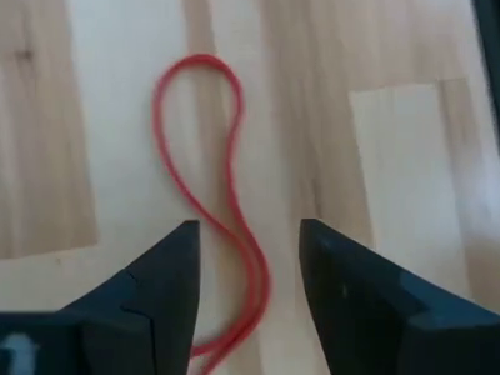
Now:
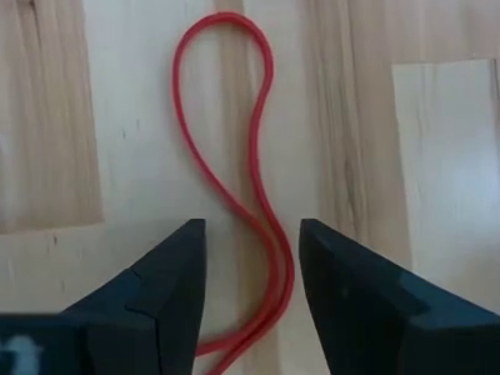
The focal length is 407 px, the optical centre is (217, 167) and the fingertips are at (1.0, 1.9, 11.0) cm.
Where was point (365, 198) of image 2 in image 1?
[330, 209]
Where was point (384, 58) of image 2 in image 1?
[343, 87]
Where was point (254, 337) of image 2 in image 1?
[236, 343]
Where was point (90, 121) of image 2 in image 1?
[84, 155]
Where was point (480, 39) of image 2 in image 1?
[428, 65]
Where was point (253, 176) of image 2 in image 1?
[229, 194]
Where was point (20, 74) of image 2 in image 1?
[21, 116]
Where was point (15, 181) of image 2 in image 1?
[20, 212]
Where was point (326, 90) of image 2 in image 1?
[292, 117]
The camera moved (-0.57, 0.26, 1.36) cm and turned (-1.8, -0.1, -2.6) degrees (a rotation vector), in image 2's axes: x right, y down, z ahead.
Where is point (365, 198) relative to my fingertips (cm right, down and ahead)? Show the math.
Same point in image 1: (330, 209)
Lens distortion: small
Without the rotation = (330, 209) rotated by (1.8, 0.1, 2.6) degrees = (329, 201)
Disparity in x = 329 - 365 = -36 px
Pixels from centre = 329 - 217 = 112 px
Depth = (focal length * move right - pixels from centre * move ahead) / disparity = (407 * (-0.57) - 112 * 1.36) / (-36) = (-231.99 - 152.32) / (-36) = -384.31 / (-36) = 10.7 cm
Right of the camera = (x - centre x) * depth / focal length = (365 - 217) * 10.7 / 407 = 3.9 cm
Down from the camera = (y - centre y) * depth / focal length = (198 - 167) * 10.7 / 407 = 0.8 cm
Offset = (right, down, depth) - fingertips = (3.9, 0.8, 10.7) - (1.0, 1.9, 11.0) = (2.9, -1.1, -0.3) cm
Is that point where the fingertips would close? maybe
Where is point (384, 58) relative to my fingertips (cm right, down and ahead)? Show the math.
Same point in image 1: (343, 87)
Lens distortion: small
Without the rotation = (343, 87) rotated by (1.8, 0.1, 2.6) degrees = (348, 79)
Disparity in x = 348 - 384 = -36 px
Pixels from centre = 348 - 217 = 131 px
Depth = (focal length * move right - pixels from centre * move ahead) / disparity = (407 * (-0.57) - 131 * 1.36) / (-36) = (-231.99 - 178.16) / (-36) = -410.15 / (-36) = 11.4 cm
Right of the camera = (x - centre x) * depth / focal length = (384 - 217) * 11.4 / 407 = 4.7 cm
Down from the camera = (y - centre y) * depth / focal length = (58 - 167) * 11.4 / 407 = -3.1 cm
Offset = (right, down, depth) - fingertips = (4.7, -3.1, 11.4) - (1.0, 1.9, 11.0) = (3.7, -5.0, 0.4) cm
Is that point where the fingertips would close? no
